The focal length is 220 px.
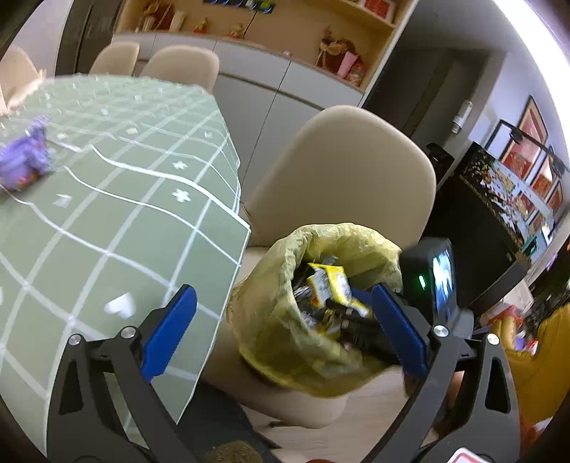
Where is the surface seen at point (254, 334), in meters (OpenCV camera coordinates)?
(-0.034, 0.129, 0.240)

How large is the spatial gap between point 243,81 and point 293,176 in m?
0.81

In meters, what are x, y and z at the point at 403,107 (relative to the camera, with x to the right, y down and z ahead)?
(1.604, -1.601, 2.282)

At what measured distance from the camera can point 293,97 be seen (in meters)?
1.00

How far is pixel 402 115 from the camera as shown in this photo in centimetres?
230.6

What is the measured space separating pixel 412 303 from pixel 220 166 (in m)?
0.24

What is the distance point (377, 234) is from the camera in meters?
0.34

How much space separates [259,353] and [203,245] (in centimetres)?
16.9

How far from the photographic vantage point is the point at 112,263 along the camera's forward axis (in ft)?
0.33

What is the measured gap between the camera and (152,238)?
126 millimetres

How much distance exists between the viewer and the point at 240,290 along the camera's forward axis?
11.13 inches

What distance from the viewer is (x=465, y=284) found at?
109.5 centimetres

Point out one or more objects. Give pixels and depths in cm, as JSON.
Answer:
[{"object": "beige moulded chair", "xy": [342, 167], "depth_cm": 48.7}, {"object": "white grid", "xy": [117, 213], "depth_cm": 12.4}]

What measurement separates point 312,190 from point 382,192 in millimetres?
171

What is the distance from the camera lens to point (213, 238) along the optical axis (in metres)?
0.17

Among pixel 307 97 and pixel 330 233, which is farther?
pixel 307 97

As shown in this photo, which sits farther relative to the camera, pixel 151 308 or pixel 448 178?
pixel 448 178
